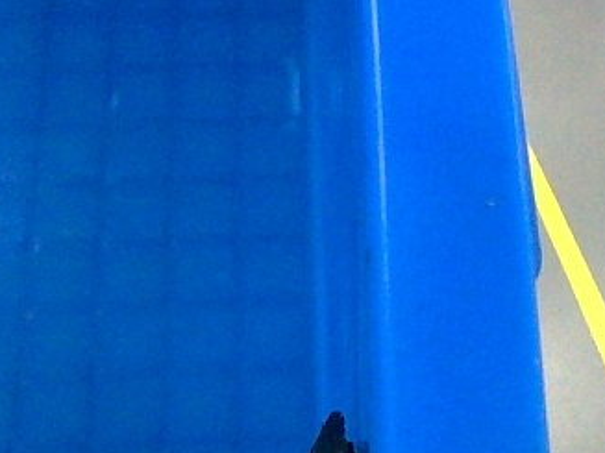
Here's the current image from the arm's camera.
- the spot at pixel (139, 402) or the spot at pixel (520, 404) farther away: The spot at pixel (139, 402)
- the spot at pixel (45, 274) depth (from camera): 23.1 cm
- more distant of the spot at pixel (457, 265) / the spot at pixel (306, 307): The spot at pixel (306, 307)
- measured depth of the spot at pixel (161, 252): 23.2 cm
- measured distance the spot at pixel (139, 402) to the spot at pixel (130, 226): 5.5 cm
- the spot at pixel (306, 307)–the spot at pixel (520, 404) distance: 16.6 cm
